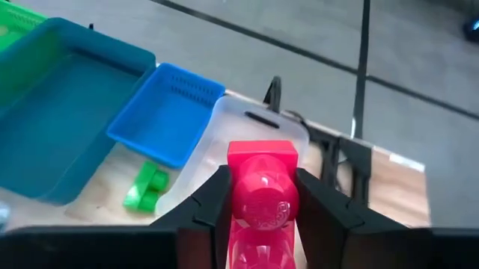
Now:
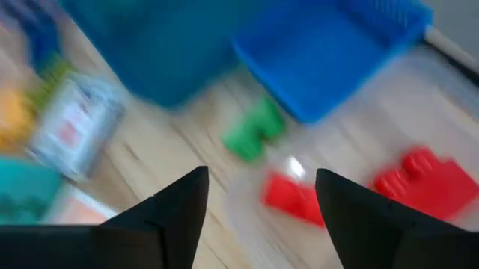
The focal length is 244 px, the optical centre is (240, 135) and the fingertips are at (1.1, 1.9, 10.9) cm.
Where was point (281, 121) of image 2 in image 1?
[165, 174]
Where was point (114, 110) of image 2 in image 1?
out of view
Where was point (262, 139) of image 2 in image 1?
[155, 192]
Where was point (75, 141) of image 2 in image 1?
out of view
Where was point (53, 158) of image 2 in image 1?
out of view
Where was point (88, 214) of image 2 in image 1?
out of view
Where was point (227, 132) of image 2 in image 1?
[124, 198]
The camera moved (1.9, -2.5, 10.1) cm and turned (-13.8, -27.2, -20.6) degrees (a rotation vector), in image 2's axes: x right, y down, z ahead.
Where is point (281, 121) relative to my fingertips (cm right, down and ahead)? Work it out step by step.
Same point in image 1: (165, 174)
Lens distortion: small
Without the rotation = (165, 174) rotated by (13.8, 27.2, 20.6) degrees = (284, 107)
Disparity in y = 107 - 121 = -14 px
Pixels from centre = 107 - 135 = -28 px
Depth = (focal length * move down - pixels from centre * move ahead) / disparity = (244 * (-2.5) - (-28) * 10.1) / (-14) = (-610 - (-282.8)) / (-14) = -327.2 / (-14) = 23.4 cm
Right of the camera = (x - centre x) * depth / focal length = (281 - 240) * 23.4 / 244 = 3.9 cm
Down from the camera = (y - centre y) * depth / focal length = (121 - 135) * 23.4 / 244 = -1.3 cm
Offset = (right, down, depth) - fingertips = (3.9, -1.3, 23.4) - (1.1, 1.9, 10.9) = (2.8, -3.2, 12.5) cm
Would closing now pinch that exact spot? no
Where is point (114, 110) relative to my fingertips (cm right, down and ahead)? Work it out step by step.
Same point in image 1: out of view, so can't triangulate
Depth ≈ 28.0 cm
Right of the camera = (x - centre x) * depth / focal length = (114 - 240) * 28.0 / 244 = -14.5 cm
Down from the camera = (y - centre y) * depth / focal length = (110 - 135) * 28.0 / 244 = -2.9 cm
Offset = (right, down, depth) - fingertips = (-14.5, -2.9, 28.0) - (1.1, 1.9, 10.9) = (-15.6, -4.8, 17.1) cm
Would closing now pinch that exact spot? no
